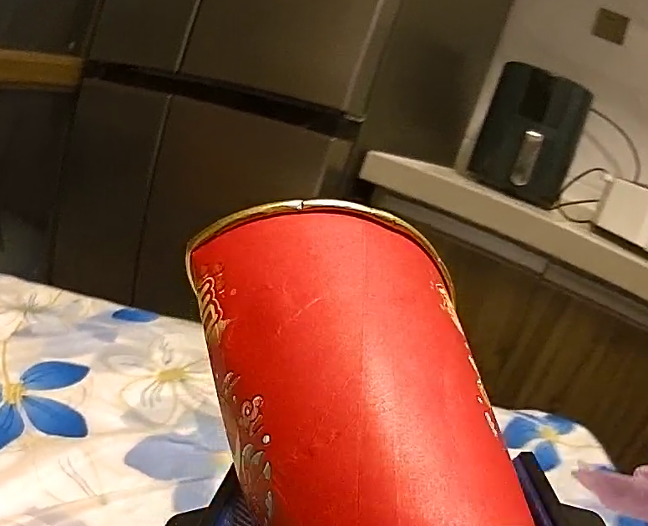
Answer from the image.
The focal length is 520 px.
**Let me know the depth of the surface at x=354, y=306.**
9.8 cm

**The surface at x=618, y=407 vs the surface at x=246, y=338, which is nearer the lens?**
the surface at x=246, y=338

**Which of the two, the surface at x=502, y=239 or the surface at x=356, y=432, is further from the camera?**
the surface at x=502, y=239

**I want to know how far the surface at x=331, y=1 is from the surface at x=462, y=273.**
49.1 cm

